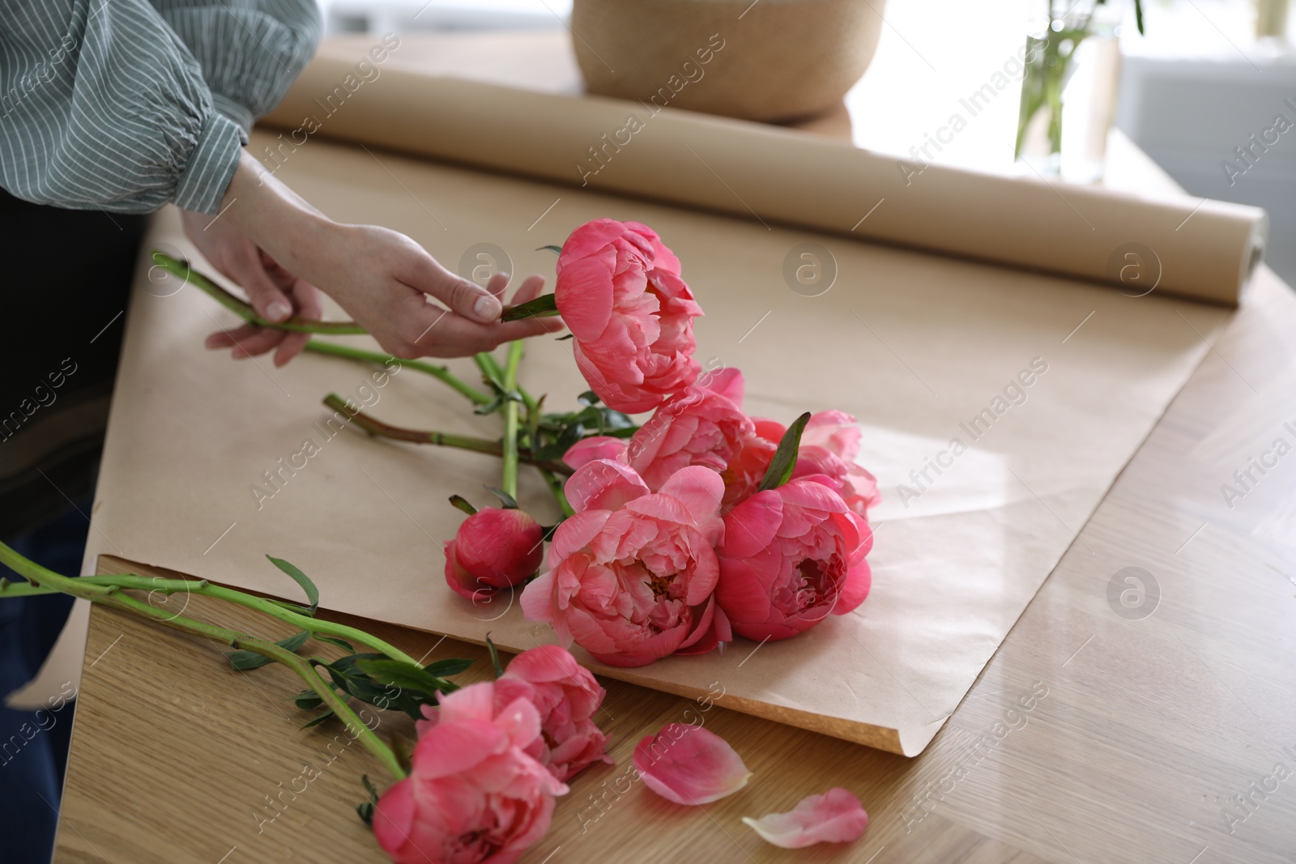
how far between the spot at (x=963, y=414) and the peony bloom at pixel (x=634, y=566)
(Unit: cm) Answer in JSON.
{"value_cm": 33.4}
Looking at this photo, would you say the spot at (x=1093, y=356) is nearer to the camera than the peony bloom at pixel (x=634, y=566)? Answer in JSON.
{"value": false}
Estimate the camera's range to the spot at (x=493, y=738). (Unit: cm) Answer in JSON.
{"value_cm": 57.2}
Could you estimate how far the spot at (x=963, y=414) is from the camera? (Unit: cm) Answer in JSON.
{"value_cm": 91.3}
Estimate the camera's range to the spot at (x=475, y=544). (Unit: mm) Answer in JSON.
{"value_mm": 719}
